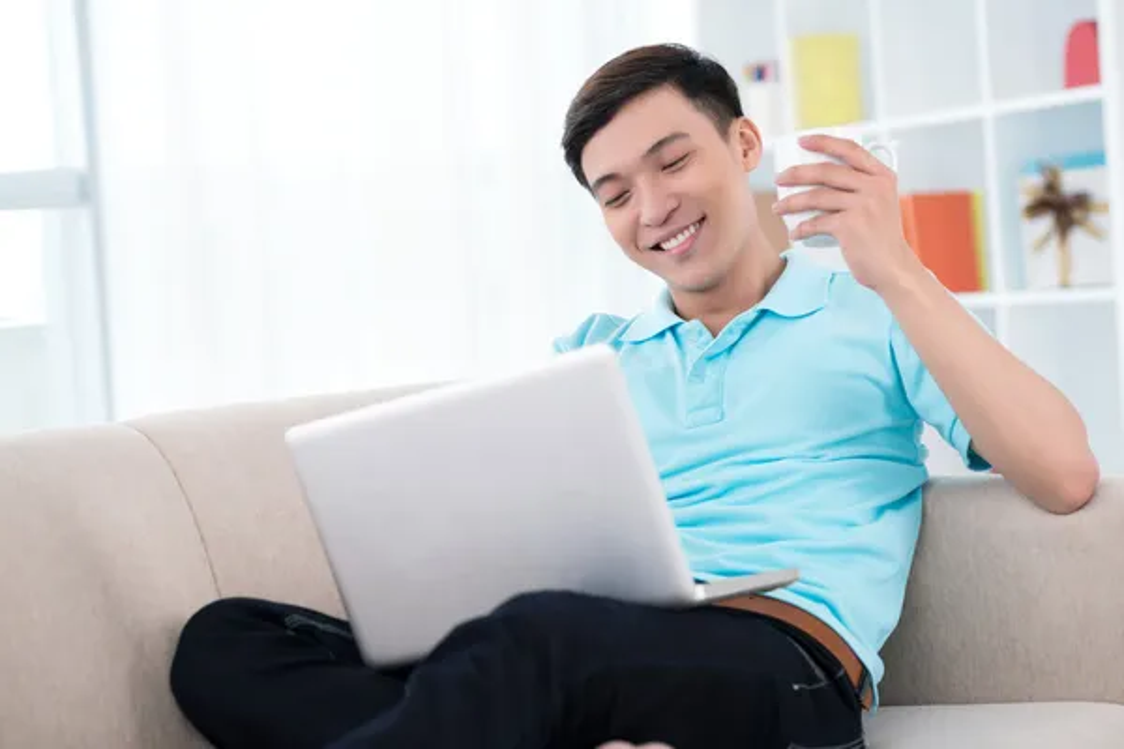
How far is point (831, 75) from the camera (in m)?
3.69
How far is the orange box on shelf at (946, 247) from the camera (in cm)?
347.7
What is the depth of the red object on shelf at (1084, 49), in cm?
320.1
